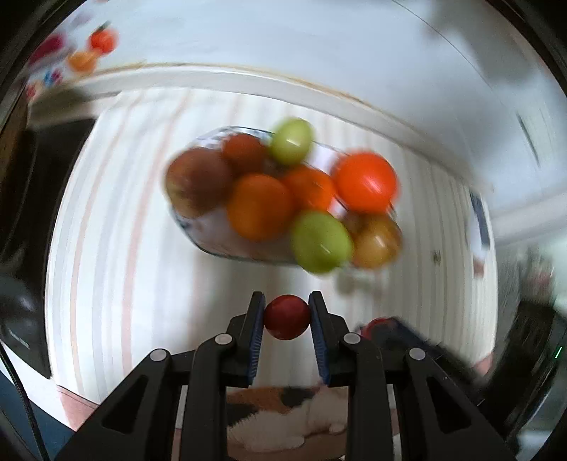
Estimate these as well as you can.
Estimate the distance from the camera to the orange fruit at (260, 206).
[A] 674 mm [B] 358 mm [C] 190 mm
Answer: [C] 190 mm
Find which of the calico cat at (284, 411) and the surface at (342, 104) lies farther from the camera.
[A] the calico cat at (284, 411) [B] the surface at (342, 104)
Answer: [B] the surface at (342, 104)
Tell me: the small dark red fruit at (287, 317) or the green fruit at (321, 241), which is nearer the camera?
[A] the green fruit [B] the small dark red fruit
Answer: [B] the small dark red fruit
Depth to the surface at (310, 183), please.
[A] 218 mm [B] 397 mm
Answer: [A] 218 mm
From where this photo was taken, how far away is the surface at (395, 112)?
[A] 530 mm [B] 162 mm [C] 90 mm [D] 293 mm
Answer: [D] 293 mm
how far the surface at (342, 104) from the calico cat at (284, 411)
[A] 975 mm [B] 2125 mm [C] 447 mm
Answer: [C] 447 mm
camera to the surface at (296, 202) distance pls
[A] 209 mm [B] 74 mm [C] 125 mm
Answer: [A] 209 mm
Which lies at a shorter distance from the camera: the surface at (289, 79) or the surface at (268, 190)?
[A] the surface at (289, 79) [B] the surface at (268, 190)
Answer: [B] the surface at (268, 190)
